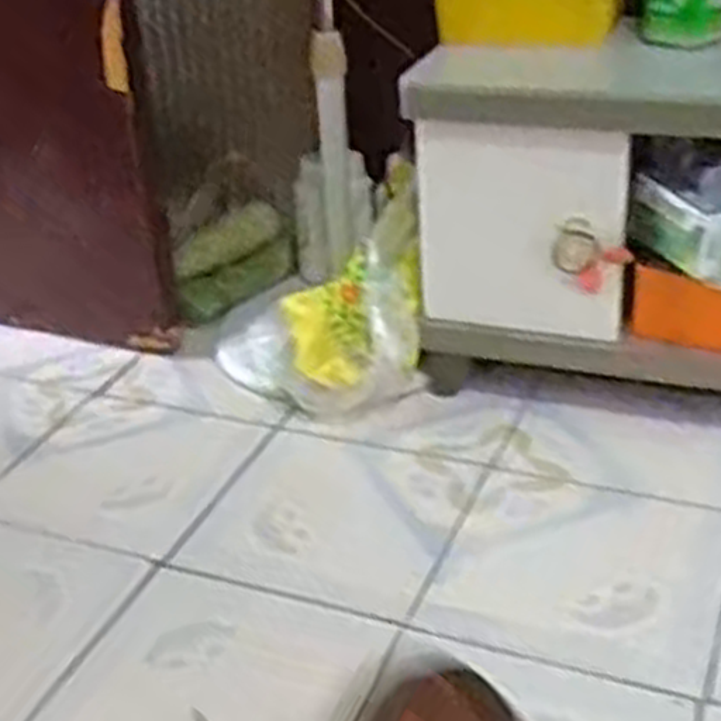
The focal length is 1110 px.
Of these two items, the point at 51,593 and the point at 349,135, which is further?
the point at 349,135

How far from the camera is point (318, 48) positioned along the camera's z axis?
55.37 inches

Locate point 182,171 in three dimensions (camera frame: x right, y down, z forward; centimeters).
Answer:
(-29.0, -30.9, 179.0)

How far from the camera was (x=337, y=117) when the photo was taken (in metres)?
1.484

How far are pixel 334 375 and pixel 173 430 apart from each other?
0.229 metres

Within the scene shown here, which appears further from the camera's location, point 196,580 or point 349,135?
point 349,135

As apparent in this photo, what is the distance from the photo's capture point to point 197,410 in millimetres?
1515

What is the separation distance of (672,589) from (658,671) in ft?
0.346

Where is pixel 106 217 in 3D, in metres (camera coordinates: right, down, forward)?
(-0.442, -0.248, 1.909)

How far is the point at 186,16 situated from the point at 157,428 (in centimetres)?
64.2

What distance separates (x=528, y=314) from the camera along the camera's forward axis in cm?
140.9

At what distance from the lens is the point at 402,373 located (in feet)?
4.639

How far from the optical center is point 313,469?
4.488 ft

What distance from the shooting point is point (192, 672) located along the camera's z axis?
1.097m

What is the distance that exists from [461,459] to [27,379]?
0.671m

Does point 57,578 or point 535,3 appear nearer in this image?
point 57,578

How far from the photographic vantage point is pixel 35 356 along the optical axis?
1.657m

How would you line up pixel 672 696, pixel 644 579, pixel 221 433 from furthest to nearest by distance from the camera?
pixel 221 433 → pixel 644 579 → pixel 672 696

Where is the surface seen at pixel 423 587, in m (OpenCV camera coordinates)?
(0.066, 0.240, 1.189)

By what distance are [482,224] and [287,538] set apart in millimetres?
451

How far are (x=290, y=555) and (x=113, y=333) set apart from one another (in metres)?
0.835

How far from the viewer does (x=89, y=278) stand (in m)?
1.931

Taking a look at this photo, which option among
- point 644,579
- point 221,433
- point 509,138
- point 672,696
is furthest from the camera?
point 221,433
